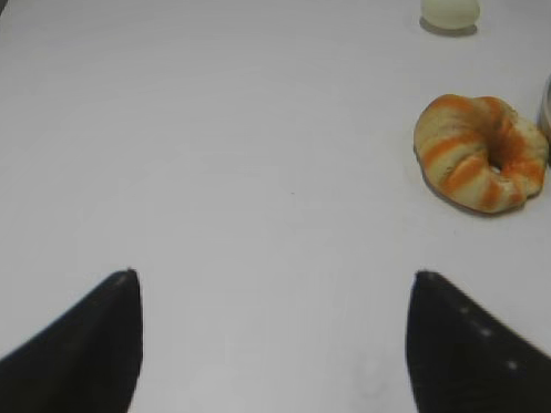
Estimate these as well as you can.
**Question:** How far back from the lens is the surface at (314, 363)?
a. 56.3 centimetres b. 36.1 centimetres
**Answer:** b. 36.1 centimetres

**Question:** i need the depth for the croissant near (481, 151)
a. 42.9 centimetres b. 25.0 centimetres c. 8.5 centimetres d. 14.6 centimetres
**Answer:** a. 42.9 centimetres

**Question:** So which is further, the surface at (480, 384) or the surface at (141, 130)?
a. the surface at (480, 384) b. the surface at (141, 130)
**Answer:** b. the surface at (141, 130)

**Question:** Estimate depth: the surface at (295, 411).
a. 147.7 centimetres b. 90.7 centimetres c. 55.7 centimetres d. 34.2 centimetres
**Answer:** d. 34.2 centimetres

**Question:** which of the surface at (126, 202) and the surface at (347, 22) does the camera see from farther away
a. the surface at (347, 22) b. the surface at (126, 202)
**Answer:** a. the surface at (347, 22)

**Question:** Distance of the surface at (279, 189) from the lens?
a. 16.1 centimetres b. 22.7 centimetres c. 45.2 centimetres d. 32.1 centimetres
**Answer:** c. 45.2 centimetres

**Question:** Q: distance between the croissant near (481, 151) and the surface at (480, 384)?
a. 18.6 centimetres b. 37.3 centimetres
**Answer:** b. 37.3 centimetres

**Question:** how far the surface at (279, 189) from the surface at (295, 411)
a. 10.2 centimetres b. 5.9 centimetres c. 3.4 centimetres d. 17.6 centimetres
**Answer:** d. 17.6 centimetres

